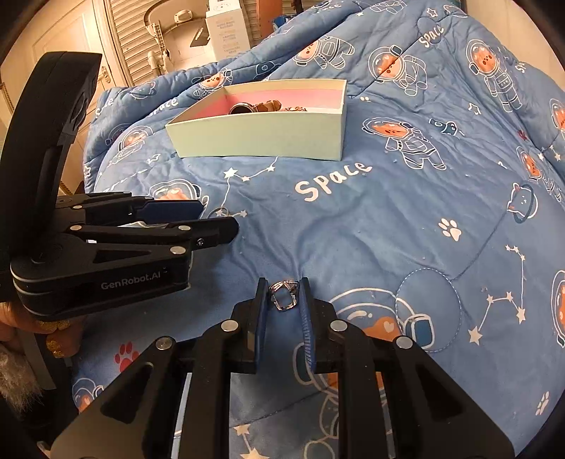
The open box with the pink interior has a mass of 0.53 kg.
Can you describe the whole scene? Black gripper jaws hold a small, shiny, ring-like object above a blue fabric printed with astronauts, stars and the word "Space". An open pale box with a pink interior sits further back, holding a few small items. Behind it are a door, slatted blinds and some other household things.
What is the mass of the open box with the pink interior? 0.53 kg
Is the surface at (x=453, y=132) or the surface at (x=447, y=154) the nearer one? Tell me briefly. That's the surface at (x=447, y=154).
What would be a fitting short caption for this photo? Gripper holding a small shiny trinket
Find the real distance, not the image one, between the surface at (x=117, y=282) and the box located at (x=261, y=136). No need to be exact. Tell me briefly. approx 177 mm
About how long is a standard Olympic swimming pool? A standard Olympic swimming pool is 50 metres long.
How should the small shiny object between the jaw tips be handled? Grip it gently so it doesn't slip or bend
How far away does the box located at (x=261, y=136) sit from the point where this was shot? No need to be exact. Tell me briefly. That's 196 mm.
